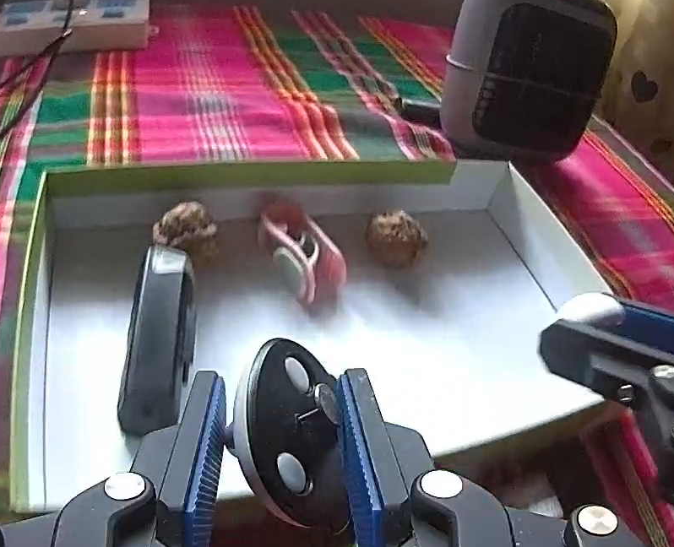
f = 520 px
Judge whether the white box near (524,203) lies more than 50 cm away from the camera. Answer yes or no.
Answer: no
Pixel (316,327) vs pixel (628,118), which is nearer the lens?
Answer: pixel (316,327)
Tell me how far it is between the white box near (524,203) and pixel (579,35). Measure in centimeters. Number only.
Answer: 13.1
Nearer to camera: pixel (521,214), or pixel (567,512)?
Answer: pixel (567,512)
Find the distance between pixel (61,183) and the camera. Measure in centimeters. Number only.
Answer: 19.7
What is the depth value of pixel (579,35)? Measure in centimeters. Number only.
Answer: 28.7
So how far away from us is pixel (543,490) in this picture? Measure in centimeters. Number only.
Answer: 18.1
